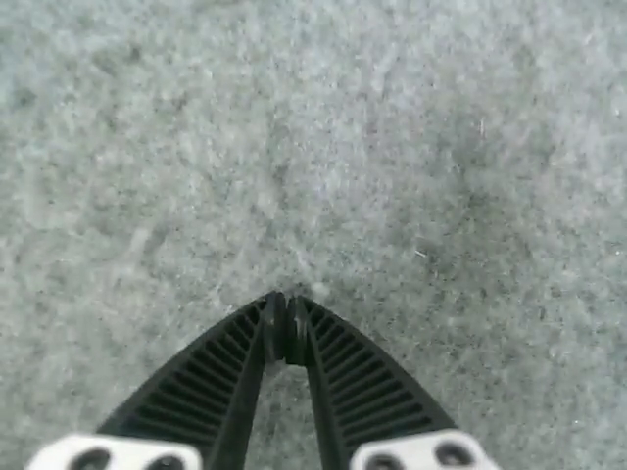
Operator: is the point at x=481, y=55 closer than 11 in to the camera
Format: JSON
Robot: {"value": true}
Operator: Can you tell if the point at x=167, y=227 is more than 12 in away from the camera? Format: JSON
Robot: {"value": false}
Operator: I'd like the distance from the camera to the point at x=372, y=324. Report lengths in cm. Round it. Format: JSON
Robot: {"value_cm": 14}
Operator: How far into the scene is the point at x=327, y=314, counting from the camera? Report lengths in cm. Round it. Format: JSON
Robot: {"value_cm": 12}
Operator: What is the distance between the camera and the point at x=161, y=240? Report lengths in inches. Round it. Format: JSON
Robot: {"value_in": 5}
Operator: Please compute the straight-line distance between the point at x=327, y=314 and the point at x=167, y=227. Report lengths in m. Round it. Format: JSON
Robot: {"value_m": 0.05}
